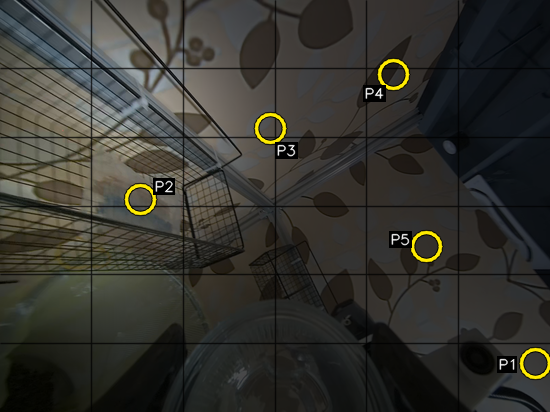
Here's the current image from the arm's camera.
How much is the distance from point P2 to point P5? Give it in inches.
Approximately 27.3 in.
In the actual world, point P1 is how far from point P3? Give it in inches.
Somewhere around 31.0 in.
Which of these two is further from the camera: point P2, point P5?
Probably point P5.
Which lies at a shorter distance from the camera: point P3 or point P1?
Point P3, I think.
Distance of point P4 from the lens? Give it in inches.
Looks like 19.4 in.
